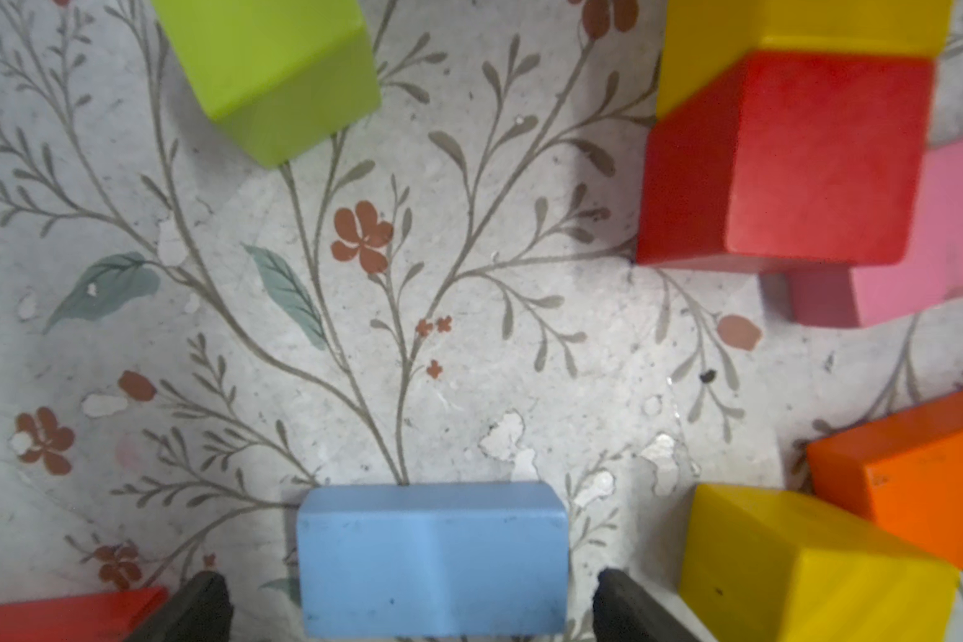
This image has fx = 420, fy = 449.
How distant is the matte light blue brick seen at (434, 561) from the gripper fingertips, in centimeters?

approx 0.7 centimeters

